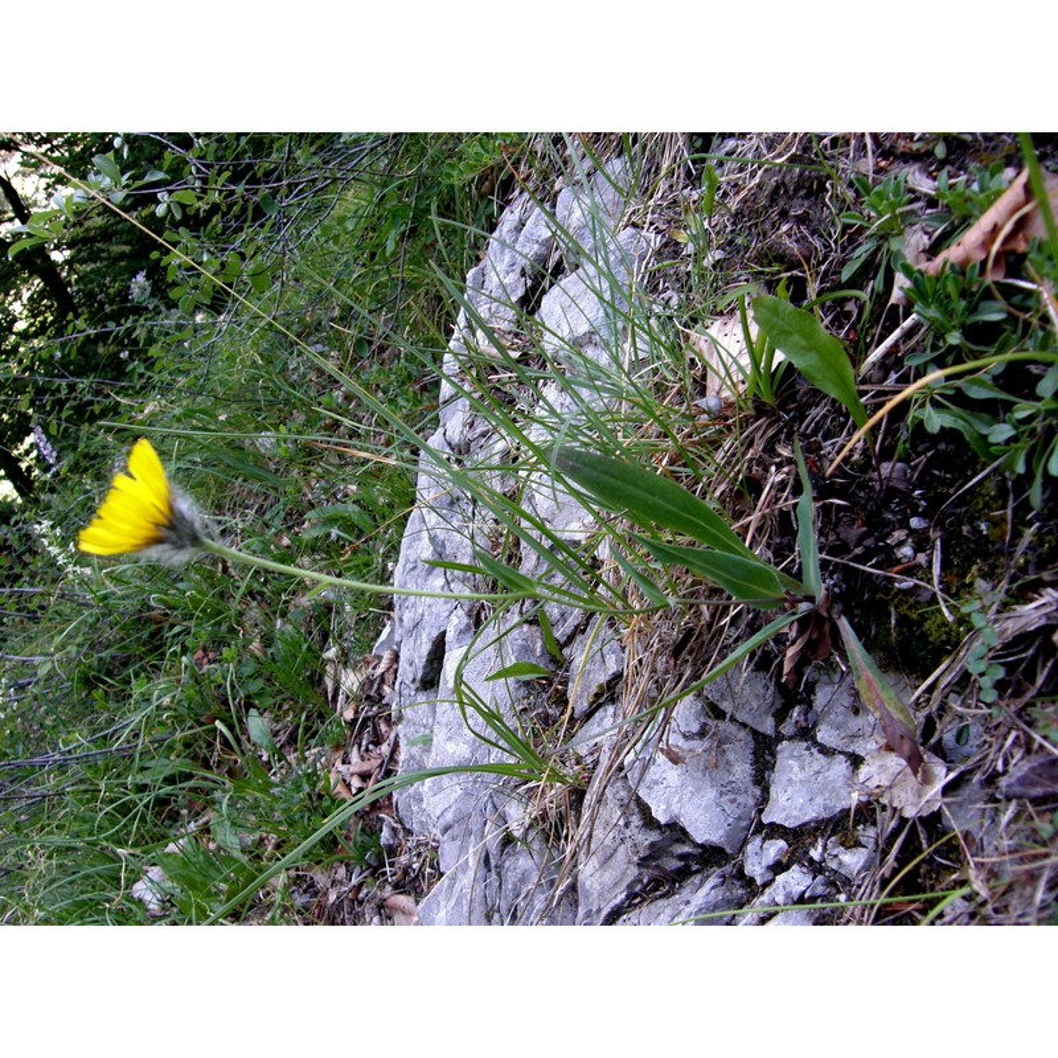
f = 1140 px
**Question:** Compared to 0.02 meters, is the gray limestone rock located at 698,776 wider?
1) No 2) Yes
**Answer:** 2

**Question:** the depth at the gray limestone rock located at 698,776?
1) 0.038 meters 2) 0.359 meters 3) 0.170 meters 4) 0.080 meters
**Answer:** 2

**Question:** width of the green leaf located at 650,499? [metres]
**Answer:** 0.015 meters.

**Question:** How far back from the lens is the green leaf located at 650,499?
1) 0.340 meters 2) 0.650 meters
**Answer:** 1

